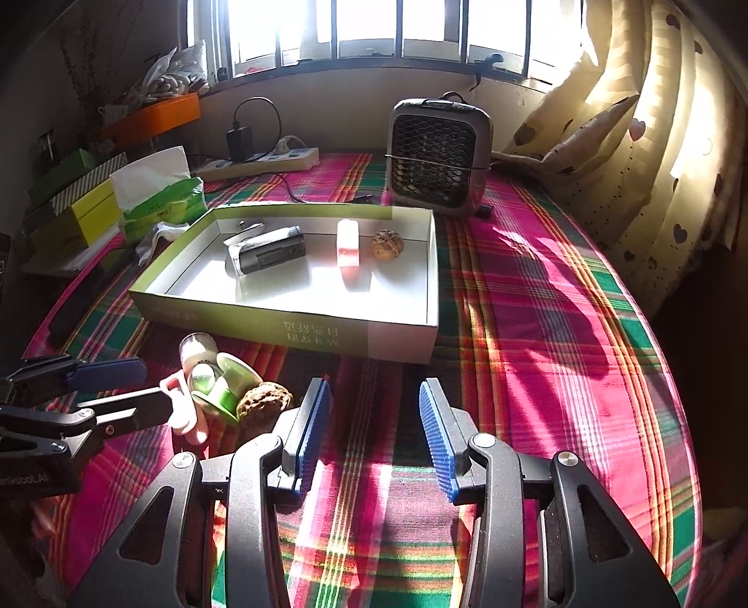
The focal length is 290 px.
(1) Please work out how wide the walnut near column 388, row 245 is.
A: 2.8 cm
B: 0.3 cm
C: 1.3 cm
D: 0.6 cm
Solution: A: 2.8 cm
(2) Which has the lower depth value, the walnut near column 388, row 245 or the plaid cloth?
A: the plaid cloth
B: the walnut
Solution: A: the plaid cloth
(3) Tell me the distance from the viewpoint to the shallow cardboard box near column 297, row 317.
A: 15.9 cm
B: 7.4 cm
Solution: A: 15.9 cm
